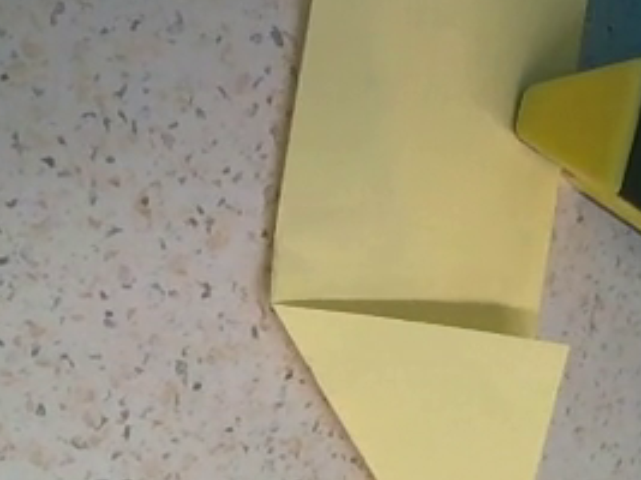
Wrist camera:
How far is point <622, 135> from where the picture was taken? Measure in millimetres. ~238 mm
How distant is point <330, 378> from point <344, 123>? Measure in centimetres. ~6.3 cm
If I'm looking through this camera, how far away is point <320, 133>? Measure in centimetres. ~22.7 cm
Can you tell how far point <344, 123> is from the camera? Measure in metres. ~0.231 m
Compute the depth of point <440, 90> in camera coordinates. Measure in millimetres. ~250 mm
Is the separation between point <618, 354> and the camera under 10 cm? no
